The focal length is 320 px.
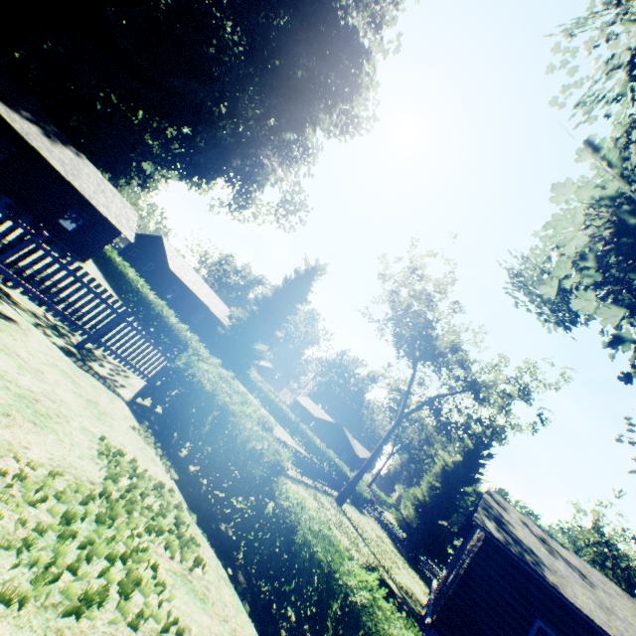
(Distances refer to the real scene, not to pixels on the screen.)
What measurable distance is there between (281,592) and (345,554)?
136 cm

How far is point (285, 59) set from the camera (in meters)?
13.6

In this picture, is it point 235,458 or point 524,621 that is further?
point 524,621

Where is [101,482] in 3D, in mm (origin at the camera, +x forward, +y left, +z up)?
(3061, 2080, -1583)

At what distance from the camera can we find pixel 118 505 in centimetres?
283

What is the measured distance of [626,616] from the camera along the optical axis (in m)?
10.3

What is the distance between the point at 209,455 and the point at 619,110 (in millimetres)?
15612

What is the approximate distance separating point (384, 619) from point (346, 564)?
1163 mm

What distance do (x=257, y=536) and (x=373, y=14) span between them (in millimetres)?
22155

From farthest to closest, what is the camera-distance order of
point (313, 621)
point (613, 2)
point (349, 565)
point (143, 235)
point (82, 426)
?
point (143, 235) > point (613, 2) > point (349, 565) > point (313, 621) > point (82, 426)

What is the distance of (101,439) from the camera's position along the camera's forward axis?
3.86m

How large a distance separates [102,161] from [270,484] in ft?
175

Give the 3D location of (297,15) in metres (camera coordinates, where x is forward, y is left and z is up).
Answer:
(13.52, 0.87, 12.86)

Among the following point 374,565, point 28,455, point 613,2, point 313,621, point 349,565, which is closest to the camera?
point 28,455

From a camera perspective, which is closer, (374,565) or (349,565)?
(349,565)

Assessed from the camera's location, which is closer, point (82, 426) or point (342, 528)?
point (82, 426)

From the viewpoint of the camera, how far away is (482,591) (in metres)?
10.4

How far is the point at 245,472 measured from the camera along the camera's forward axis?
7.20 meters

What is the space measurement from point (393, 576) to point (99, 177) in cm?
3490

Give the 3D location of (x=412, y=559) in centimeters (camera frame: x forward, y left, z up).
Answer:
(2998, -895, -2282)

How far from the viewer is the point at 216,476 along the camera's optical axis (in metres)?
7.37

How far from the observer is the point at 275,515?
652 cm

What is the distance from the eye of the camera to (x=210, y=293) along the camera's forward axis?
43.5 metres
